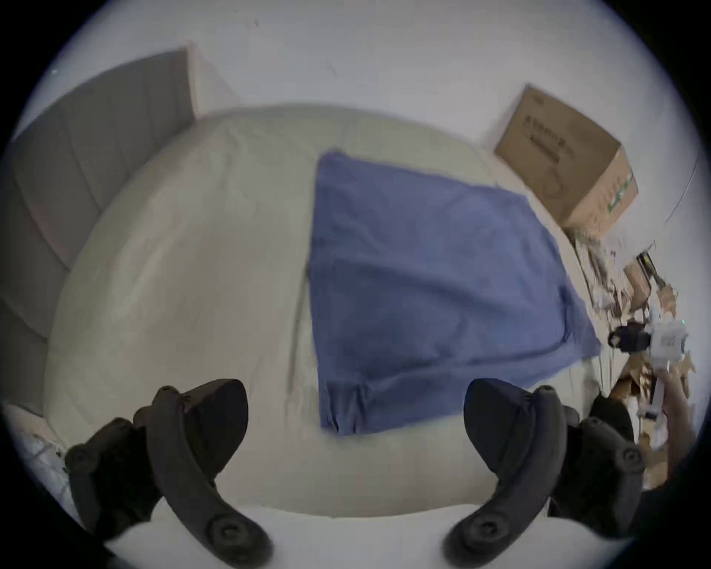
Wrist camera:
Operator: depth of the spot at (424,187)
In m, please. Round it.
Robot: 0.38m
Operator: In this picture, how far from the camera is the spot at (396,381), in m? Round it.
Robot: 0.19m
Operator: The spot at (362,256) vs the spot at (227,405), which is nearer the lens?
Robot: the spot at (227,405)
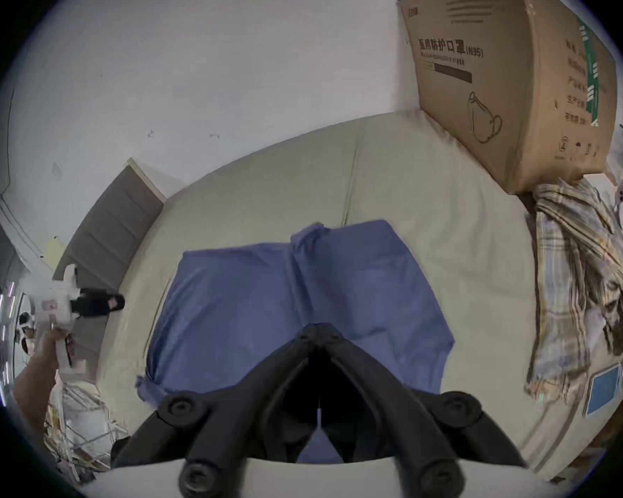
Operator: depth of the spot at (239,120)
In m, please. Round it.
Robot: 0.73m
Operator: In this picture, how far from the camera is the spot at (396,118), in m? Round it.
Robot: 0.61m
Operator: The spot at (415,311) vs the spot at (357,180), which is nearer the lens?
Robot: the spot at (415,311)
